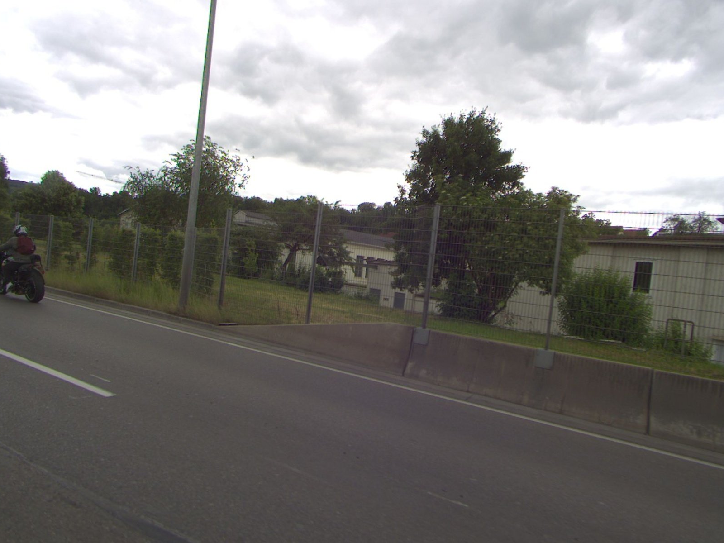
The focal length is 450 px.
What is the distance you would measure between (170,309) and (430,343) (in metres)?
6.50

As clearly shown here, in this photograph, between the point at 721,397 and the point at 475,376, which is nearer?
the point at 721,397

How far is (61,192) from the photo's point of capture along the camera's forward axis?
201ft

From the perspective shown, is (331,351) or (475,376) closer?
(475,376)

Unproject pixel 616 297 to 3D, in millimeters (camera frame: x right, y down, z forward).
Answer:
(7036, 711, 12250)

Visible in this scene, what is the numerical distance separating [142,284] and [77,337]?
5730 mm

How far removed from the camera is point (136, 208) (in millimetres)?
42424

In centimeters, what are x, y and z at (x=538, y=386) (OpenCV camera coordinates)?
(261, 165, 656)

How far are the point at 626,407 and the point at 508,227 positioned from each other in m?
8.90

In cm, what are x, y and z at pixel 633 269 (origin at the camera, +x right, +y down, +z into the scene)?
(1270, -11, 2078)

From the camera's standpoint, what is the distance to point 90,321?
8971 mm

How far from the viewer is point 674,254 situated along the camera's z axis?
19.6m

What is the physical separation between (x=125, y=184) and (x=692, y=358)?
4273cm

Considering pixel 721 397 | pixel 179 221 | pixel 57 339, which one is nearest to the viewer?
pixel 721 397

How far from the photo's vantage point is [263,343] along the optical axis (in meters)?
8.92

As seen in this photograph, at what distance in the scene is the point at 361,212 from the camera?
28.0ft

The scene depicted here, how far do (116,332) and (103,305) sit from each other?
395cm

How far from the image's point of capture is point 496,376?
6873 millimetres

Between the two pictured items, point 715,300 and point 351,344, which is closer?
point 351,344

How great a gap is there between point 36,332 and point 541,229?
42.3 ft

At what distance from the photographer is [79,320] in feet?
29.1

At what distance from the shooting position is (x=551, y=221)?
47.0 feet

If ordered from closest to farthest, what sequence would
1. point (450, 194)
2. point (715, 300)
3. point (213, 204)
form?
point (450, 194) → point (715, 300) → point (213, 204)
